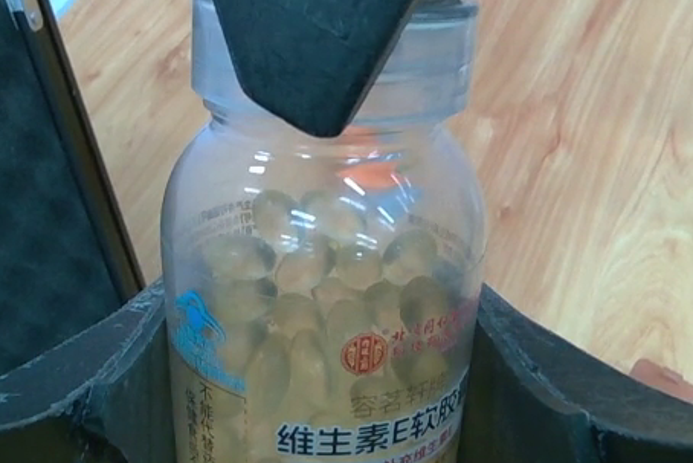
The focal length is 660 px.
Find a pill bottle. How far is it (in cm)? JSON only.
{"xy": [324, 231], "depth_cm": 8.3}
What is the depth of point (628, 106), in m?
0.419
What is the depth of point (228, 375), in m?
0.090
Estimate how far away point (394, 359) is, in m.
0.088
